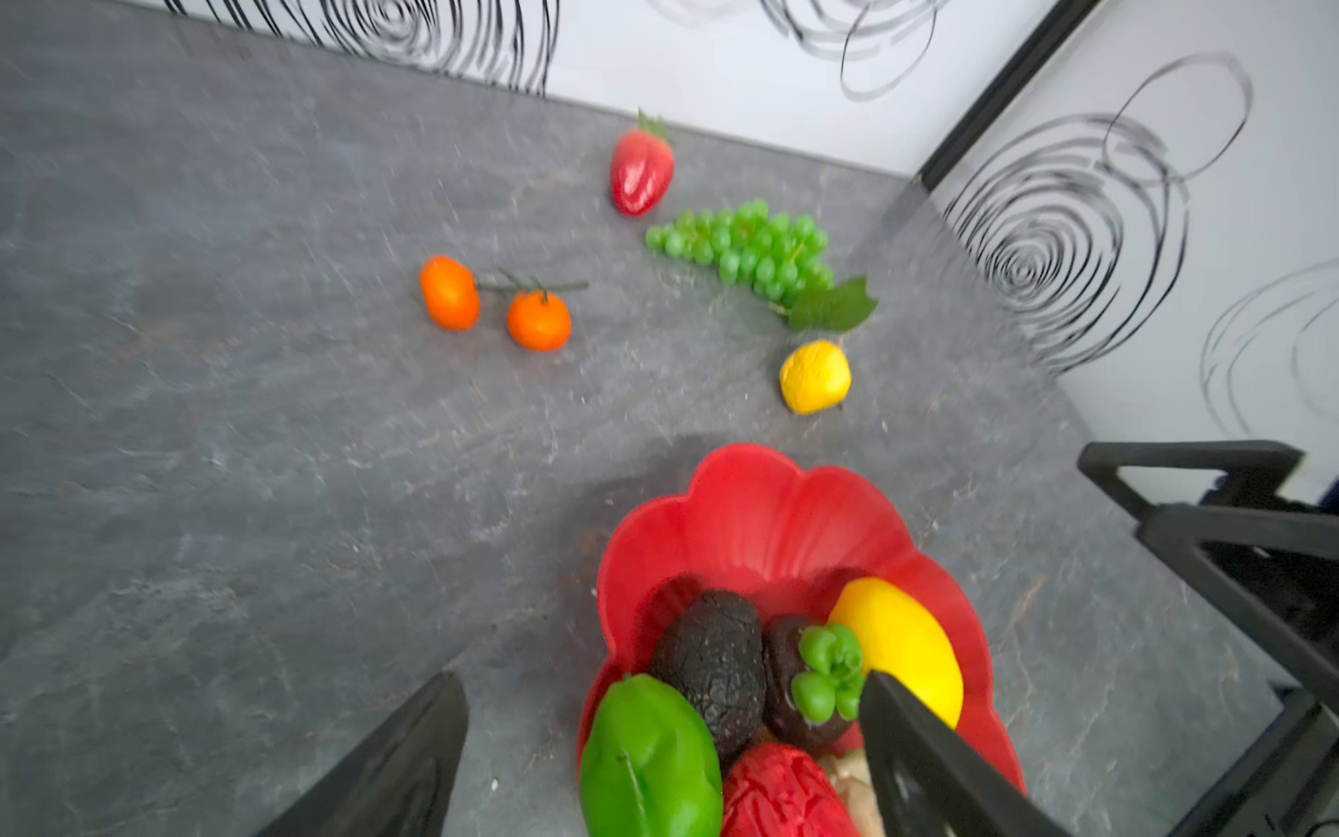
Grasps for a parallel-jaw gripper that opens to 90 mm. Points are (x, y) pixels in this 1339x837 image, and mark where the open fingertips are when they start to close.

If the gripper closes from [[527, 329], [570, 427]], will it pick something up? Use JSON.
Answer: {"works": false, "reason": "finger_hits_object"}

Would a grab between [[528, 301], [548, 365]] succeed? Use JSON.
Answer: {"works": true}

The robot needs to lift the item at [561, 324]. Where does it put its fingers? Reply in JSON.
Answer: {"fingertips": [[525, 289], [555, 381]]}

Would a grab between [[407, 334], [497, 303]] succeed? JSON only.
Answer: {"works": true}

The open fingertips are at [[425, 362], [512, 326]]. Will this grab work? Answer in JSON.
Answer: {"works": false, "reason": "slips"}

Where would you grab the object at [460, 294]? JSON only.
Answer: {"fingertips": [[403, 310], [495, 315]]}

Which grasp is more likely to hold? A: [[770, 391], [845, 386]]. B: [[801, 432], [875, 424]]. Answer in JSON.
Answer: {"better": "A", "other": "misses"}

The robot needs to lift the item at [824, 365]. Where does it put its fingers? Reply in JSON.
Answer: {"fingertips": [[777, 352], [840, 418]]}

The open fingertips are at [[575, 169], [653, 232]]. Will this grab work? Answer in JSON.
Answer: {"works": false, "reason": "misses"}

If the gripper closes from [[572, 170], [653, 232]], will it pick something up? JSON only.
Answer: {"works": false, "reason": "misses"}

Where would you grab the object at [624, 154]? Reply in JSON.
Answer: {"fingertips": [[598, 162], [675, 198]]}

